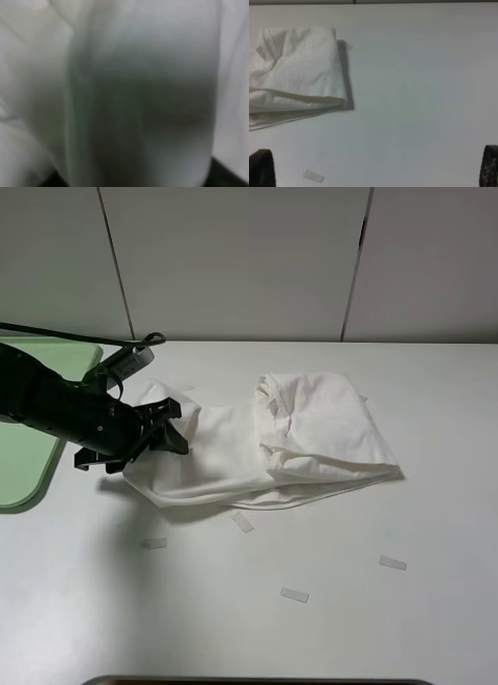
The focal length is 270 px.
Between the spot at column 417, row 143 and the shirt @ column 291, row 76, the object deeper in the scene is the shirt @ column 291, row 76.
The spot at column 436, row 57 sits 20.4 inches from the camera.
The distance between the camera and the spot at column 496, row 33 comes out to 21.9 inches.
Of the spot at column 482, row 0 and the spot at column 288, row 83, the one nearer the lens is the spot at column 288, row 83.
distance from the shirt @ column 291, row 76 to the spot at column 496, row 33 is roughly 16.1 inches
